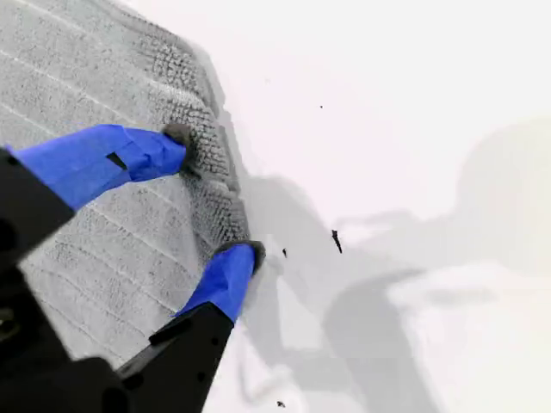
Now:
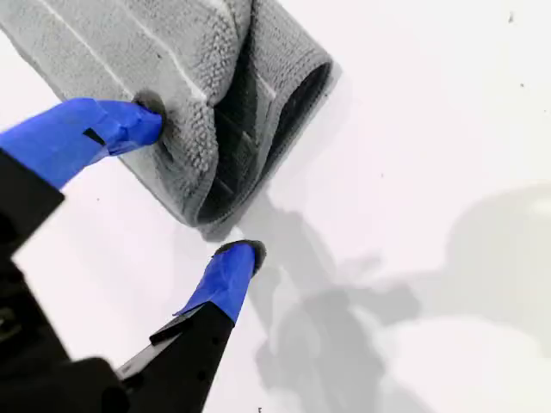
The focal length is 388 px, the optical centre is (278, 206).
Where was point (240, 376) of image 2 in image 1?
out of view
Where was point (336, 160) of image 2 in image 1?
out of view
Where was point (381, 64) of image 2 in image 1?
out of view
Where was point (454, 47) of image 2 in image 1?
out of view
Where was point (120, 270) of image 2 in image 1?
out of view
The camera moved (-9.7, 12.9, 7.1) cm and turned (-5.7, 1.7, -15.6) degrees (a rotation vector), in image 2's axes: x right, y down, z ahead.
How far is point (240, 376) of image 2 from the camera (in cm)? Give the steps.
Same point in image 1: out of view, so can't triangulate
Depth by eye ≈ 19.4 cm
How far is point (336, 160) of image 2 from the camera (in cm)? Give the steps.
Same point in image 1: out of view, so can't triangulate
Depth by eye ≈ 14.9 cm
